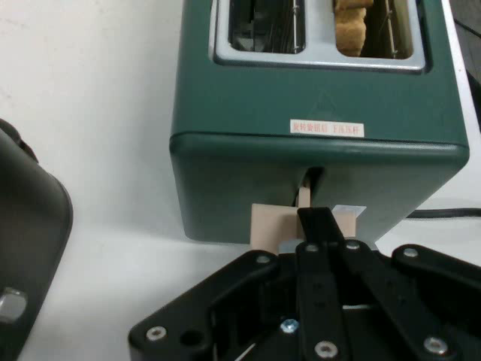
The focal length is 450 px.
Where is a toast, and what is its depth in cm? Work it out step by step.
Location: (349, 29)
Opposite edges: (335, 28), (365, 28)
Apparent span = 365 - 335 = 30 px
True span ≈ 1.3 cm
Depth = focal length * true span / apparent span = 450 * 1.3 / 30 = 19.5 cm
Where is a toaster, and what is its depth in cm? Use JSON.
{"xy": [316, 90], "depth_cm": 19.4}
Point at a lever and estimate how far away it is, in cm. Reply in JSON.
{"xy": [267, 226], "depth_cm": 21.2}
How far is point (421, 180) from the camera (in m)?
0.203
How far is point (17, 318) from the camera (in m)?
0.271
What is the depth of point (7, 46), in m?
0.386
